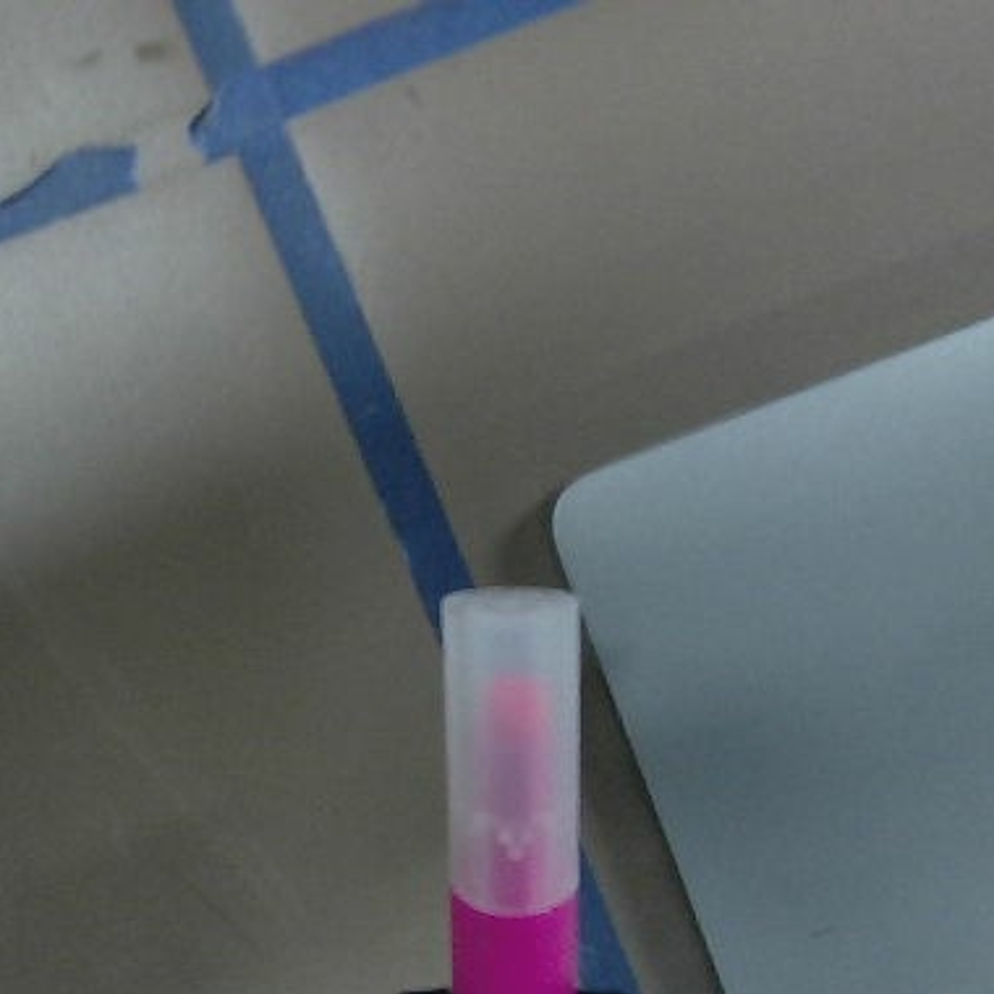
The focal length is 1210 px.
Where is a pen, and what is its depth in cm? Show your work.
Pixel: (511, 639)
Opposite edges: (453, 922), (576, 922)
Size in the image = 576 - 453 = 123 px
True size: about 1.5 cm
Depth = focal length * true size / size in the image = 1210 * 1.5 / 123 = 14.8 cm
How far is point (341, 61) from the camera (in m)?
0.201
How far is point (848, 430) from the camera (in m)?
0.207
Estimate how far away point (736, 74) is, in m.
0.203
